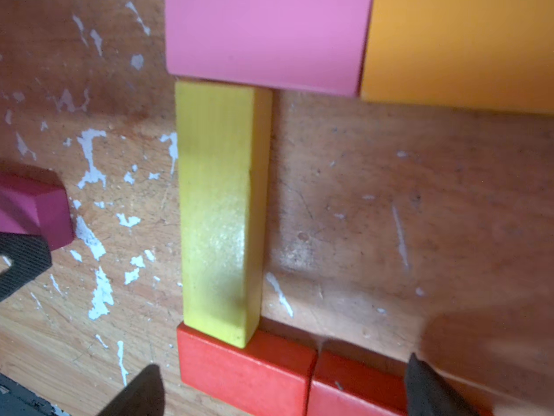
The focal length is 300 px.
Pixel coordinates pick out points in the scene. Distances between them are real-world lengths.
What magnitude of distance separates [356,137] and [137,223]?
0.361 feet

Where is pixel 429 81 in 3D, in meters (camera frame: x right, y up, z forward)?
(0.036, 0.028, 0.069)

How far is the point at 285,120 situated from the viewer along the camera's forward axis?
10.4 centimetres

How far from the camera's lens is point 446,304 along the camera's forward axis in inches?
3.82

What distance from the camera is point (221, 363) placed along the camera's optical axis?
0.12 metres

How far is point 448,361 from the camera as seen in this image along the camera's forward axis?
101 mm

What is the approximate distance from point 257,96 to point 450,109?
2.22 inches

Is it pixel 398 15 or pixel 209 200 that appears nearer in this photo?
pixel 398 15

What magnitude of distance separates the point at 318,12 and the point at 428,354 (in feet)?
0.35

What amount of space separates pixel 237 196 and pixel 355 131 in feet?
0.14

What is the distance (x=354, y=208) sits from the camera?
10.2 centimetres

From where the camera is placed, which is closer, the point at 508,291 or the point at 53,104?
the point at 508,291

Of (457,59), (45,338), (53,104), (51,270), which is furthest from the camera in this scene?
(45,338)

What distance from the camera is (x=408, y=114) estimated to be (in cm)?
8.8

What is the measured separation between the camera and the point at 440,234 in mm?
92

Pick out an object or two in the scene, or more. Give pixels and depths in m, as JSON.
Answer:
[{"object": "pink block", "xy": [265, 20], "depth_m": 0.081}]

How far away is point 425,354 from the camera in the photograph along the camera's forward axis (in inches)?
4.09

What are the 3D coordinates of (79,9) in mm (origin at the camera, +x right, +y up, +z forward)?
(-82, 78, 128)
